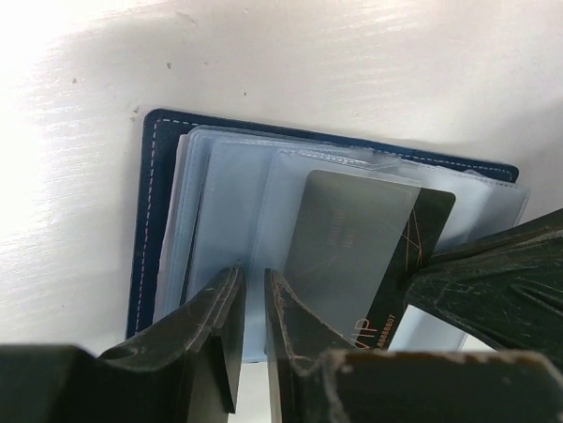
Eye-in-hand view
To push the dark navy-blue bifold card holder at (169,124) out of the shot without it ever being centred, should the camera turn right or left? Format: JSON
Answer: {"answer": "right"}
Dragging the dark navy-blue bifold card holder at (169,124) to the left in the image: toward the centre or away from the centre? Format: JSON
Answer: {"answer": "away from the centre"}
